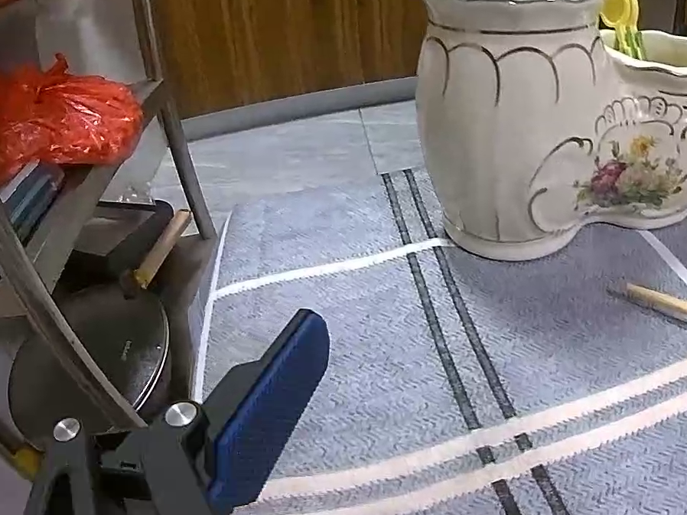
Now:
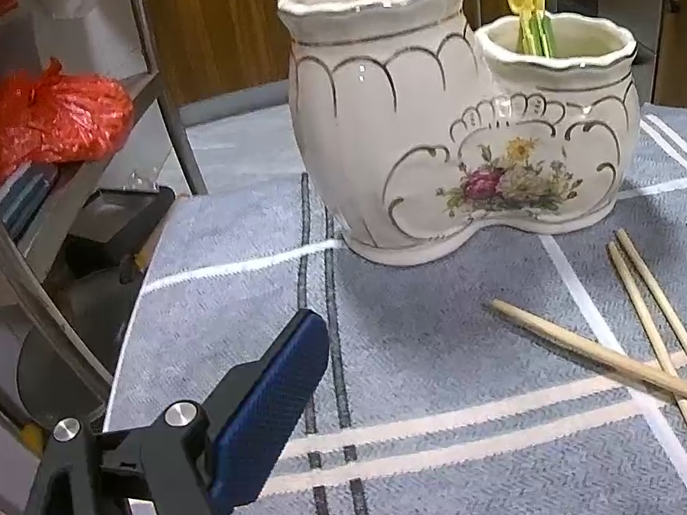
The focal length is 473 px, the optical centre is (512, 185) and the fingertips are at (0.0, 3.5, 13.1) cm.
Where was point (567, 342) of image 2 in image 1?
out of view
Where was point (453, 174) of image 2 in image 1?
[589, 167]
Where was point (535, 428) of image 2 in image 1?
out of view
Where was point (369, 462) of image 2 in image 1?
[546, 447]
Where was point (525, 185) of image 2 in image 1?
[640, 180]
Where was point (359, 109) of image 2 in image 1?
[522, 98]
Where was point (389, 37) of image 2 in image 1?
[551, 32]
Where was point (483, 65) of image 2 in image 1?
[612, 68]
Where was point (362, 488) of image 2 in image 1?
[546, 474]
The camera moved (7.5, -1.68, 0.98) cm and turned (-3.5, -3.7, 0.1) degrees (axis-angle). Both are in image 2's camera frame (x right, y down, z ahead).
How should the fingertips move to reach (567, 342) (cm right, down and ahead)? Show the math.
Match in image 1: out of view, so can't triangulate
Estimated depth ≈ 18.5 cm
Right of the camera ≈ 2.3 cm
Down from the camera ≈ 6.4 cm
Offset = (right, down, depth) − fingertips = (2.3, 6.4, 18.5) − (0.0, 3.5, 13.1) = (2.3, 2.9, 5.4) cm
Would closing now pinch that exact spot? no
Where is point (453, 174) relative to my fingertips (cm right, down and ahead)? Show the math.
Match in image 1: (589, 167)
Lens distortion: small
Corrected for the turn = (589, 167) rotated by (3.5, 3.7, -0.1) degrees = (621, 137)
Shift in x = 621 − 453 = 168 px
Pixels from centre = 621 − 512 = 109 px
Depth = (focal length × move right − pixels from centre × move ahead) / shift = (473 × 7.5 − 109 × 0.98) / 168 = (3547.5 − 106.82) / 168 = 3440.68 / 168 = 20.5 cm
Right of the camera = (x − centre x) × depth / focal length = (453 − 512) × 20.5 / 473 = -2.6 cm
Down from the camera = (y − centre y) × depth / focal length = (174 − 185) × 20.5 / 473 = -0.5 cm
Offset = (right, down, depth) − fingertips = (-2.6, -0.5, 20.5) − (0.0, 3.5, 13.1) = (-2.6, -4.0, 7.4) cm
Would closing now pinch that exact spot? no
